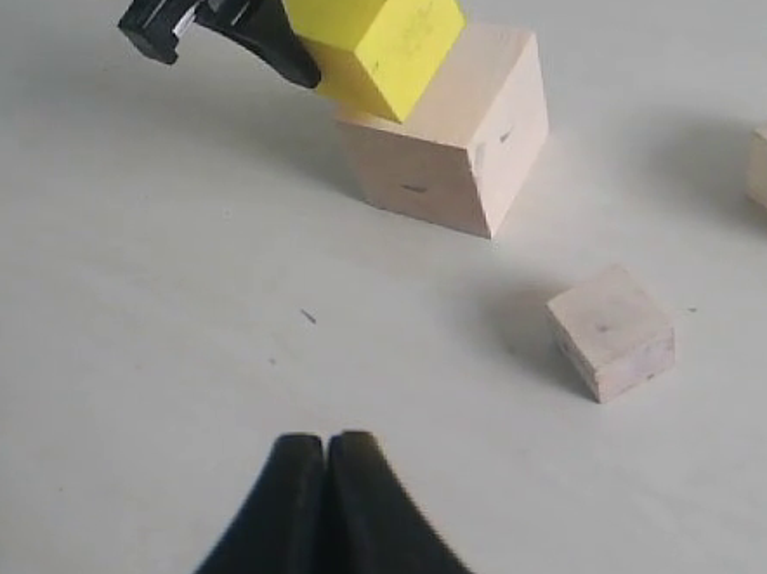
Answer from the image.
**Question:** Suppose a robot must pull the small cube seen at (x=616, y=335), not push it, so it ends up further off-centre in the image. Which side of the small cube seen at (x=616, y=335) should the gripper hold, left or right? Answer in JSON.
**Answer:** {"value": "right"}

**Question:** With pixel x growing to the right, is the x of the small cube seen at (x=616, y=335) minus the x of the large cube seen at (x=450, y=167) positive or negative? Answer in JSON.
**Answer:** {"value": "positive"}

